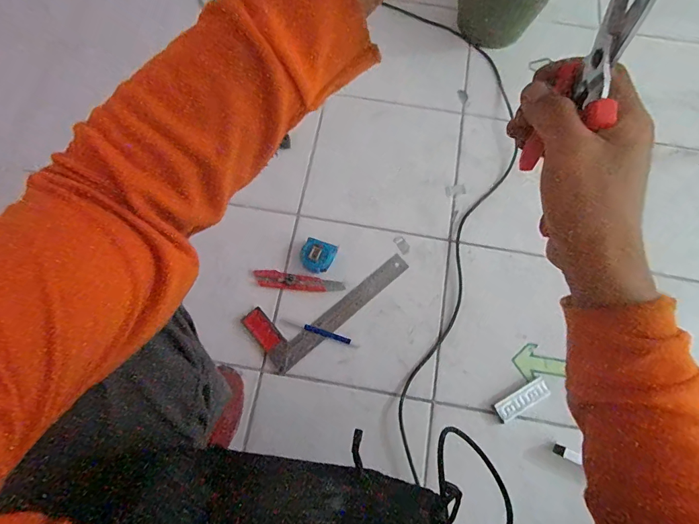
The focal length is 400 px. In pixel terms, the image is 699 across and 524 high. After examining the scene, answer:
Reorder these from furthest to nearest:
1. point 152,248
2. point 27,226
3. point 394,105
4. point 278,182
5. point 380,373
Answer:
point 394,105 > point 278,182 > point 380,373 > point 152,248 > point 27,226

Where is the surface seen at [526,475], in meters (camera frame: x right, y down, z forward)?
(0.276, 0.333, 0.615)

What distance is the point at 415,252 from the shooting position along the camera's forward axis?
29.80 inches

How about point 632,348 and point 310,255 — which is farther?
point 310,255

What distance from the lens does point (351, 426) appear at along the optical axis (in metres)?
0.657

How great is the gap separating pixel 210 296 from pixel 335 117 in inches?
17.43

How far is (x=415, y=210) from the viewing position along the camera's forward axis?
79.1 centimetres

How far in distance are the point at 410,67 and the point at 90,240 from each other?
2.627 ft

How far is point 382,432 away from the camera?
651 millimetres

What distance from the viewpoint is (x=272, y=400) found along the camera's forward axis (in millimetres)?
667

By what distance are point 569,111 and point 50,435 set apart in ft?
1.205

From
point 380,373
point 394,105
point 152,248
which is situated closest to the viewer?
point 152,248

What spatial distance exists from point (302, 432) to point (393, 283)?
0.993 feet

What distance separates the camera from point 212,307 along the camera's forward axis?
0.689 meters

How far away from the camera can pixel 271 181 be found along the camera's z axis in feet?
2.551

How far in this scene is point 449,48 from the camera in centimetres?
85.3

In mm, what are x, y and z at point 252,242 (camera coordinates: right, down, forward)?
(-181, -35, 738)

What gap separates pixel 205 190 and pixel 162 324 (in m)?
0.106

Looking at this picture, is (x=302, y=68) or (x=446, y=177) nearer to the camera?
(x=302, y=68)

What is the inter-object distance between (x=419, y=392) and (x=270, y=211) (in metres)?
0.428

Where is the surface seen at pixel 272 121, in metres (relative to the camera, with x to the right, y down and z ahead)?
(-0.049, -0.090, 0.255)

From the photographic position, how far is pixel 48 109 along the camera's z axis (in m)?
0.332

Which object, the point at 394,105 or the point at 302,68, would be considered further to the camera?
the point at 394,105
